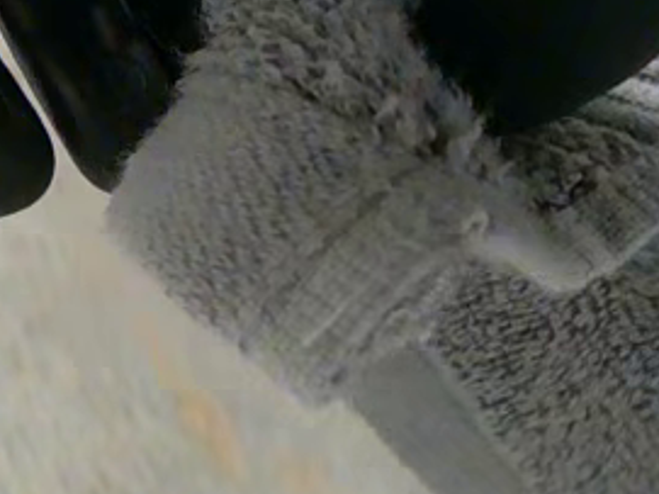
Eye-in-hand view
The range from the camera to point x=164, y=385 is 56 centimeters.
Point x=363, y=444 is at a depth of 54 centimeters.
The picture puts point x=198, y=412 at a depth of 56 centimeters.
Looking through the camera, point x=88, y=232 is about 60 centimeters away.
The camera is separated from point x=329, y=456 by 54 centimeters.
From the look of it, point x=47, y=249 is 60 centimeters from the camera.
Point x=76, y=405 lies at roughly 57 centimeters from the camera.
